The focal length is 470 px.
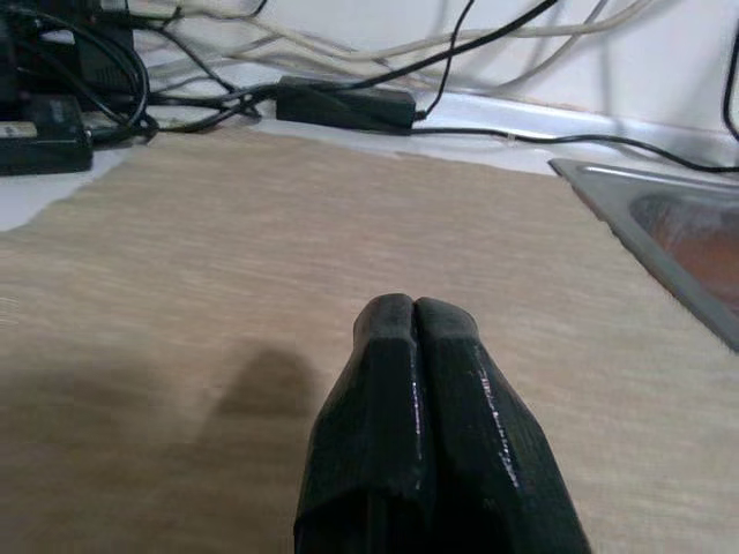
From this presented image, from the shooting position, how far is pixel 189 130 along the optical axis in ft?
1.193

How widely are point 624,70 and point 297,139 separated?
13.87 inches

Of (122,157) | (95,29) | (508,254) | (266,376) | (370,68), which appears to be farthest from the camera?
(370,68)

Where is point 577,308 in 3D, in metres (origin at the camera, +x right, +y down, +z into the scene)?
(0.099, 0.016, 0.222)

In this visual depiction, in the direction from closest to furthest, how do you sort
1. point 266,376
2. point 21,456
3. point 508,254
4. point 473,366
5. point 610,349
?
point 473,366, point 21,456, point 266,376, point 610,349, point 508,254

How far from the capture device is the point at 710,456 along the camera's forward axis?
0.152m

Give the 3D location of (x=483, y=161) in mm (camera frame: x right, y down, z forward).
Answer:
(100, -103, 420)

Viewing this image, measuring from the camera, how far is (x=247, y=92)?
1.295ft

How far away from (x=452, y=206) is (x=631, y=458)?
19.8cm

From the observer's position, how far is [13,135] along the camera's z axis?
26.4 centimetres

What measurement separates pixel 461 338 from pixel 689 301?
0.752 ft

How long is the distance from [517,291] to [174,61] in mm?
418

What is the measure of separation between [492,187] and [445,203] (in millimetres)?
63

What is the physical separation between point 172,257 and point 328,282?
0.241ft

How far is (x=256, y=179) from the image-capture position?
12.06 inches

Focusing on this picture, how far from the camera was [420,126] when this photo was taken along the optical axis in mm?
468

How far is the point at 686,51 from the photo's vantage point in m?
0.467

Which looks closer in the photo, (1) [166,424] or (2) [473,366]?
(2) [473,366]

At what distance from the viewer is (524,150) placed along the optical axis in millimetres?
469

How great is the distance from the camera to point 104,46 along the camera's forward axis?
34.2 centimetres

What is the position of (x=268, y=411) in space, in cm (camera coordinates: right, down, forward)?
(-3.3, 4.4, 14.7)

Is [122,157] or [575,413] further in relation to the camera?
[122,157]

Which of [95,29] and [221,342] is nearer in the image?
[221,342]
